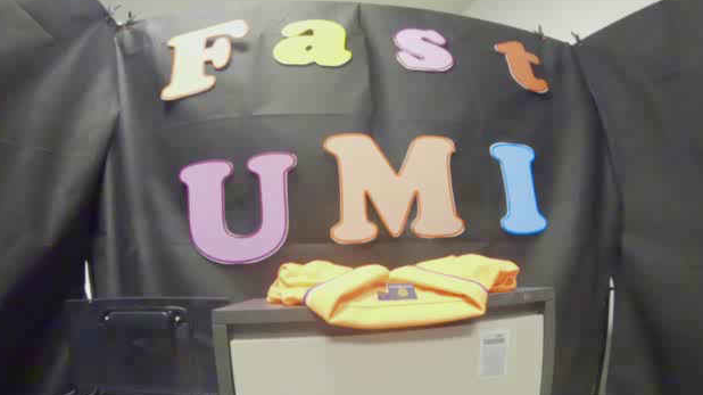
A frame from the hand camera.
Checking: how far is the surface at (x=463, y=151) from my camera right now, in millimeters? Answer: roughly 990 mm
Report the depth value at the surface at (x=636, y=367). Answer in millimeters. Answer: roughly 841 mm
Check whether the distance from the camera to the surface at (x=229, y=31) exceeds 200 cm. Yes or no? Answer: no
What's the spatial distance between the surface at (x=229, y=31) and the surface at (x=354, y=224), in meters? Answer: roughly 0.800 m
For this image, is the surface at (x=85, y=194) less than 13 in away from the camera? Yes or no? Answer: no
